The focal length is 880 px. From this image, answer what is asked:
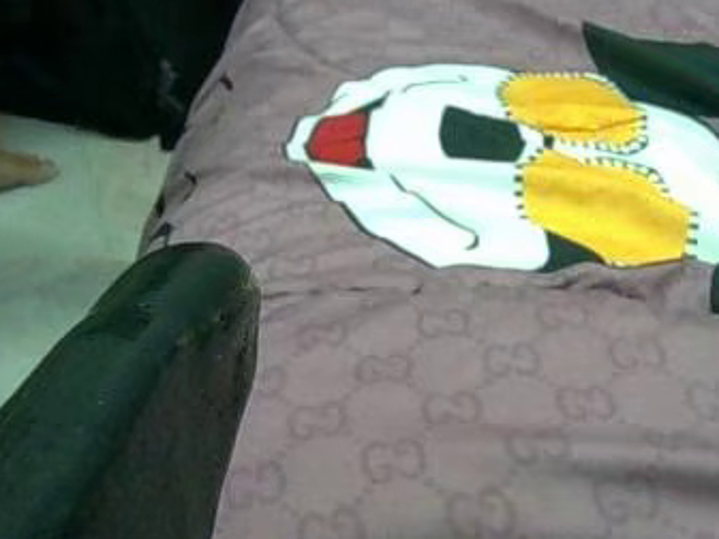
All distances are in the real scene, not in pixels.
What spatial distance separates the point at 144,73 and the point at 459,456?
93.0 cm

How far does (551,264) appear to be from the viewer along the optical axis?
0.981ft

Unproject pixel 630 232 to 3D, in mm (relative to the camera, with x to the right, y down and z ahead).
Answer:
(101, -14, 316)

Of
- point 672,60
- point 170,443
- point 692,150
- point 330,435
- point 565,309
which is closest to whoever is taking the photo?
point 170,443

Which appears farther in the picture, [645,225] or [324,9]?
[324,9]

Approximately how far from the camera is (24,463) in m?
0.064

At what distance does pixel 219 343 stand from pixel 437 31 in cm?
38.6

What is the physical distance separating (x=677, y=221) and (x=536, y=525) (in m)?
0.164

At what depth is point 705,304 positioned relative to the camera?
27.9 cm

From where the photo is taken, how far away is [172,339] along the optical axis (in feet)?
0.259

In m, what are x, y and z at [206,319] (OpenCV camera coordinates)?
(-0.014, 0.005, 0.086)

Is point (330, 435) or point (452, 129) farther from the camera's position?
point (452, 129)

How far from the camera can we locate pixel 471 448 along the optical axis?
8.52 inches

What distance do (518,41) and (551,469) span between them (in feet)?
0.944

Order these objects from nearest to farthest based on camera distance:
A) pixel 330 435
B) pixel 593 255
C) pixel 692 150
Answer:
pixel 330 435 < pixel 593 255 < pixel 692 150

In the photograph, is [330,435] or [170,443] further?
[330,435]

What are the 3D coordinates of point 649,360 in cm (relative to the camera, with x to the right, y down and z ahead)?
(8.2, 2.6, 24.0)

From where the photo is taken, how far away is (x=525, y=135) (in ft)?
1.206

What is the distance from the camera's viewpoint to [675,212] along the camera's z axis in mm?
327

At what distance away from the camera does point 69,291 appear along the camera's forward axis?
923 millimetres

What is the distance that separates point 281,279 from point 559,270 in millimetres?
95

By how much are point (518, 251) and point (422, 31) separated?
187 millimetres

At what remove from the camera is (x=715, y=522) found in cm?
19.6
